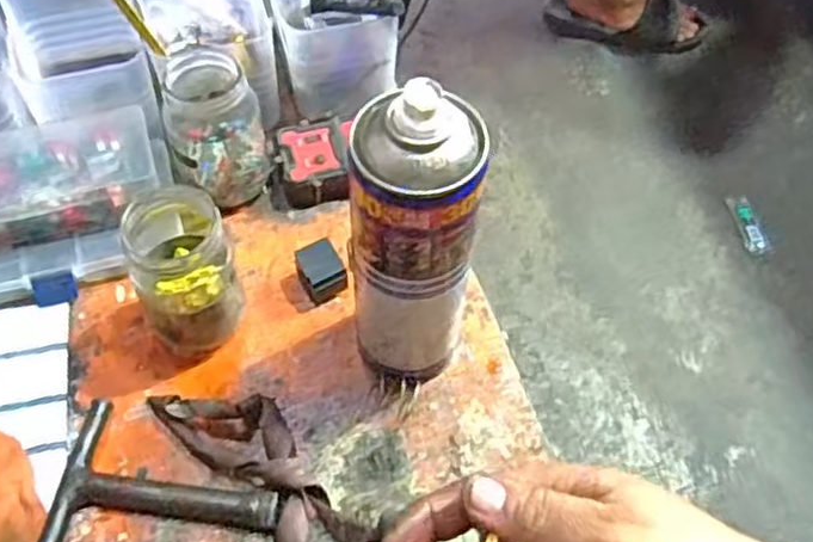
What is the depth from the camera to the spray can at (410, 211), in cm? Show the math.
Opposite edges: (433, 79), (378, 373)
Real size parallel to the image plane ~ 16.0 cm
Size in the image = sqrt((433 - 378)**2 + (373 - 79)**2) = 299 px
Focal length ~ 820 px
Distance from the camera = focal length * real size / size in the image = 820 * 16.0 / 299 = 43.9 cm
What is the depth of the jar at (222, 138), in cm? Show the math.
Opposite edges: (195, 45), (235, 209)
Real size parallel to the image plane ~ 11.5 cm
Size in the image = sqrt((235 - 195)**2 + (209 - 45)**2) = 169 px
Distance from the camera = focal length * real size / size in the image = 820 * 11.5 / 169 = 55.8 cm
